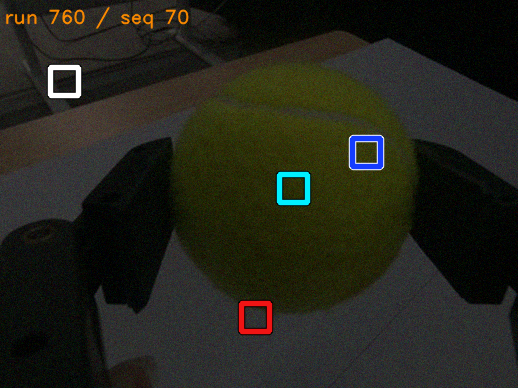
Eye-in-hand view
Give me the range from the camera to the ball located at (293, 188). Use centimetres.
8.0

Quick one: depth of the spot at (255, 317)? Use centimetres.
24.0

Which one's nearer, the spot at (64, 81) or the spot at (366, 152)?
spot at (366, 152)

